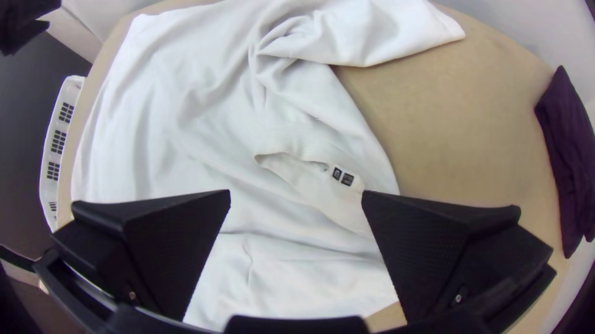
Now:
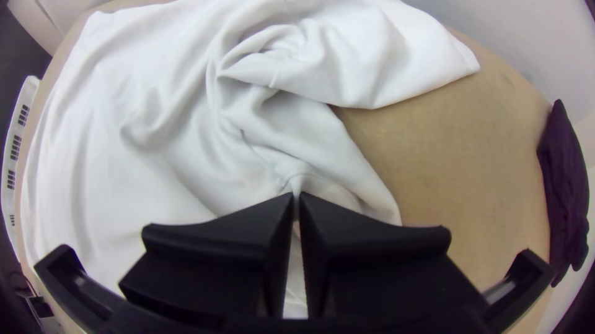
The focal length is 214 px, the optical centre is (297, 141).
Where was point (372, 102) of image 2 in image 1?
[363, 61]
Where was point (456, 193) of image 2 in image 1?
[441, 131]
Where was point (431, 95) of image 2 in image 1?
[416, 57]
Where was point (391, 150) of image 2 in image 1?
[382, 95]
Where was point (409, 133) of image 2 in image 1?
[396, 84]
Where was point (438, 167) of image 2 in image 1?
[423, 109]
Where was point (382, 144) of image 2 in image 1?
[374, 91]
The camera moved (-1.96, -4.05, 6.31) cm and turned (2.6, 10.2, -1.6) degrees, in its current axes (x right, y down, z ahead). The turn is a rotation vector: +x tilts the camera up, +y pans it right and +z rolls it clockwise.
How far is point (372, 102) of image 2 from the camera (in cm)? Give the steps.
Match in image 1: (363, 61)
Lens distortion: too large to triangulate
Estimated depth ≈ 14.4 cm
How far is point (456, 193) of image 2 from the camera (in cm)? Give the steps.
Match in image 1: (441, 131)
Lens distortion: too large to triangulate
Estimated depth ≈ 13.2 cm
